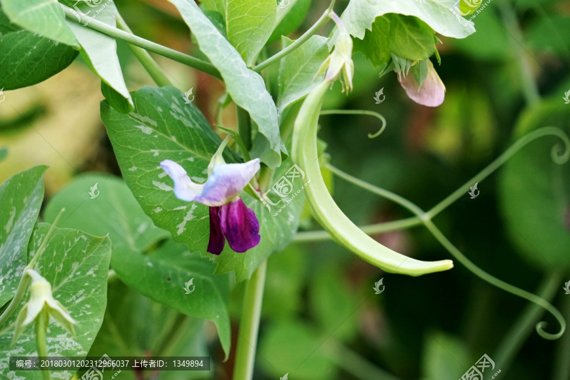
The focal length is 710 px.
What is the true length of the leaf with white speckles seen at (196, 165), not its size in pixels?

approximately 7.3 cm

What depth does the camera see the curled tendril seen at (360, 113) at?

approximately 28.3 cm

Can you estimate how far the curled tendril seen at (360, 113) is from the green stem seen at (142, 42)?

approximately 10.3 cm

